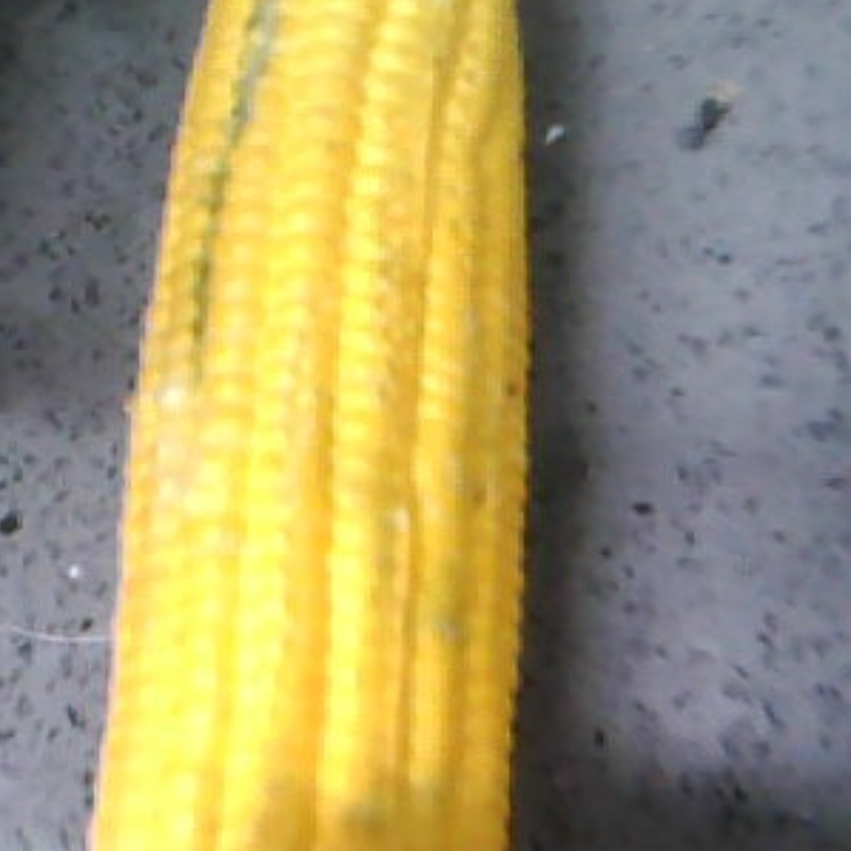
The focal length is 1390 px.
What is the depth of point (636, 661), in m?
0.195
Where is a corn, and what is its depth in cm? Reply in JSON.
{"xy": [303, 795], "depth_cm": 15.3}
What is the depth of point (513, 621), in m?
0.171
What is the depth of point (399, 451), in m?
0.160
